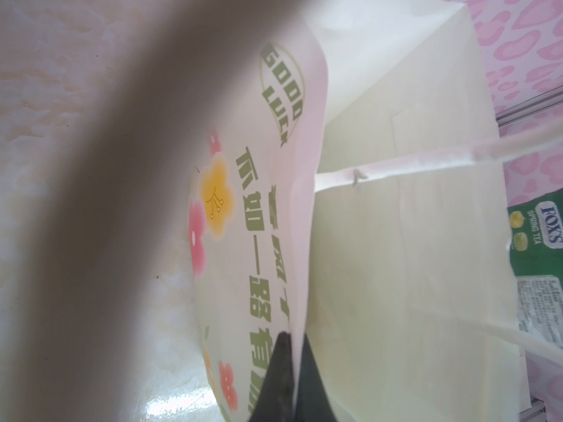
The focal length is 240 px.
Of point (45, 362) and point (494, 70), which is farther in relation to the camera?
point (494, 70)

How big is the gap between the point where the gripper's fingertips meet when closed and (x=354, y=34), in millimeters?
132

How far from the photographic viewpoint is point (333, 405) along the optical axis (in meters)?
0.238

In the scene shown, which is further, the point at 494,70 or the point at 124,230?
the point at 494,70

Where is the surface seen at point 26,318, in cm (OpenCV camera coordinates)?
(-23.0, 9.1, 22.5)

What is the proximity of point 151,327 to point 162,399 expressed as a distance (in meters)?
0.071

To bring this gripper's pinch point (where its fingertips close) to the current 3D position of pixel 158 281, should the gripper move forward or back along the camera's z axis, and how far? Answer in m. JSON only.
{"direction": "forward", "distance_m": 0.176}

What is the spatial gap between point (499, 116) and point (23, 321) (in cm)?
106.2

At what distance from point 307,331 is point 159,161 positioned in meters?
0.266

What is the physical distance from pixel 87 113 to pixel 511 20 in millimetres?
716

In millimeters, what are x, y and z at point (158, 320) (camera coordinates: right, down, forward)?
(-134, 112, 265)

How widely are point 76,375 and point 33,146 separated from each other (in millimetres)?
210

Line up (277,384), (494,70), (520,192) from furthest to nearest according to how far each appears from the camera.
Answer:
1. (520,192)
2. (494,70)
3. (277,384)

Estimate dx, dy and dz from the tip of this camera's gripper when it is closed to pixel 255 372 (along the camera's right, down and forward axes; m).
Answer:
(-0.015, 0.018, 0.015)

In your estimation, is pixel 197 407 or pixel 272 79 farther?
pixel 197 407

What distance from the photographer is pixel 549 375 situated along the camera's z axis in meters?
0.567

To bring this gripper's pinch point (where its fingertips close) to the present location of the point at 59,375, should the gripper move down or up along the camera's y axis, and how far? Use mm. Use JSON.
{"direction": "down", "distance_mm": 92}

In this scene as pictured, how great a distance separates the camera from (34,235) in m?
0.234

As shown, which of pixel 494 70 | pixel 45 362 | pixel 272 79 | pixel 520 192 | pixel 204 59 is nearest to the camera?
pixel 272 79

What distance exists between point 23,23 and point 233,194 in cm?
31.2

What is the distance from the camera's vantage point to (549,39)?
45.7cm

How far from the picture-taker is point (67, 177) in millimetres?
249

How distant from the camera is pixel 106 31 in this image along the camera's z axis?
0.913 ft

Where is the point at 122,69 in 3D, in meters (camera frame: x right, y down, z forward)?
(-0.182, -0.152, 0.280)

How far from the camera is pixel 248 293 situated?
0.112 m

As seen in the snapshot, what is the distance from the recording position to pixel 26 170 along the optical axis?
237 mm

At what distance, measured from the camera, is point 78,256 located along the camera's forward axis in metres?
0.245
